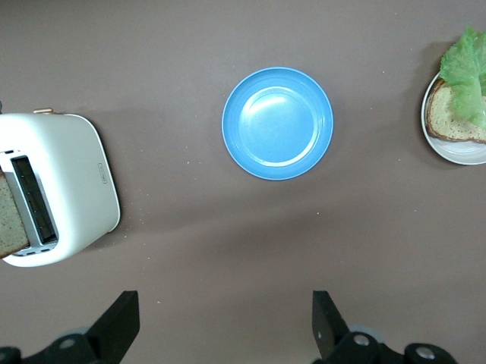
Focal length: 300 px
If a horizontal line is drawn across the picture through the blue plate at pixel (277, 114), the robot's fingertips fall below it.
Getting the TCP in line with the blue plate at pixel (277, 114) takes 0.07m to the right and 0.16m up.
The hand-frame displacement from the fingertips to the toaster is 0.26m to the left, 0.07m up and 0.25m forward.
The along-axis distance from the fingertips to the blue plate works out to 0.39m.
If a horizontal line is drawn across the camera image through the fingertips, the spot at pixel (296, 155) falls above it.
